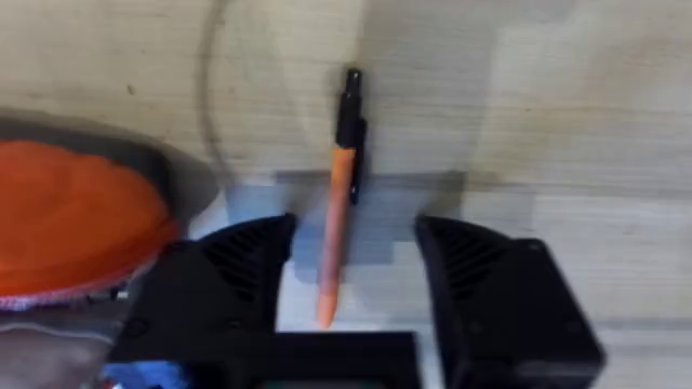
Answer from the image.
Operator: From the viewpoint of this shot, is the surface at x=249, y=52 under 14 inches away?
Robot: yes
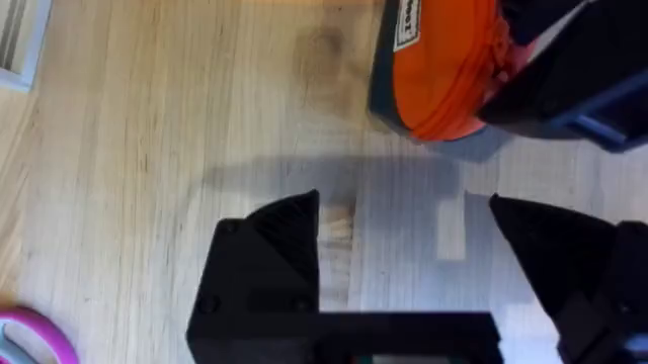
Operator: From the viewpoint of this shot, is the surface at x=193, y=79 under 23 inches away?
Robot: yes
